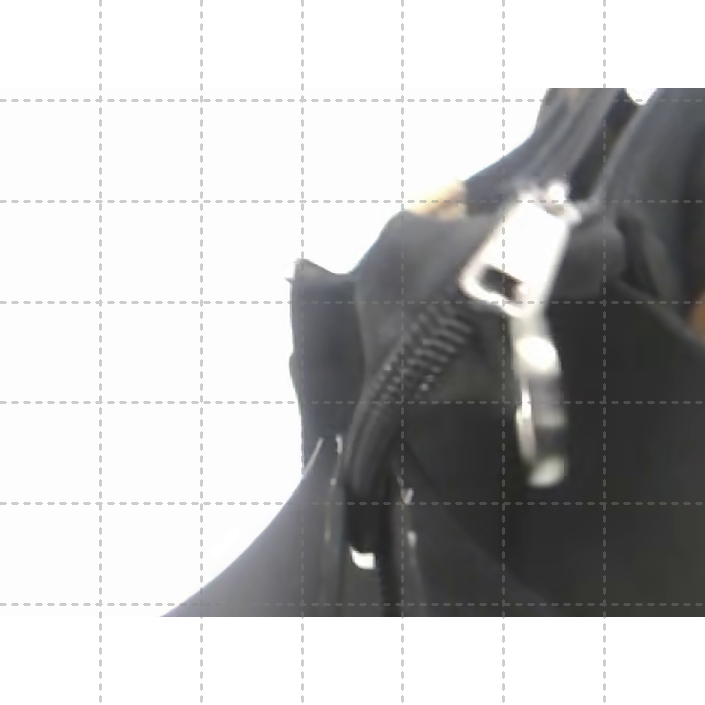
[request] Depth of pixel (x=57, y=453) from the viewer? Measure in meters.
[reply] 0.270
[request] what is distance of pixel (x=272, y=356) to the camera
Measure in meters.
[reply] 0.323
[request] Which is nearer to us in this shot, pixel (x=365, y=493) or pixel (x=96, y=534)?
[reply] pixel (x=365, y=493)
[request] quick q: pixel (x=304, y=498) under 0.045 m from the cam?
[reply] no
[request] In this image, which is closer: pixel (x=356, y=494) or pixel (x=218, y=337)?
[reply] pixel (x=356, y=494)
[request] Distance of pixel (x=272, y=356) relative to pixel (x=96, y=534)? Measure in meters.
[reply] 0.130
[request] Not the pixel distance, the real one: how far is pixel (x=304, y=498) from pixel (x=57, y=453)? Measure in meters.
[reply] 0.229
